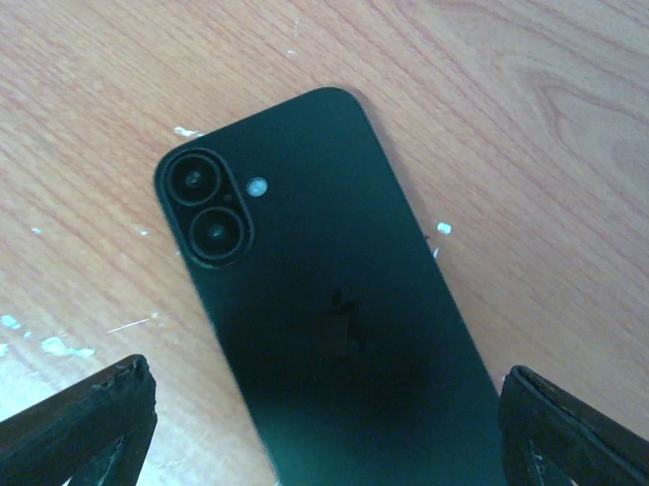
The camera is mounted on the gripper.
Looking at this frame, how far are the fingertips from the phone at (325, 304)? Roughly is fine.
About 29 mm
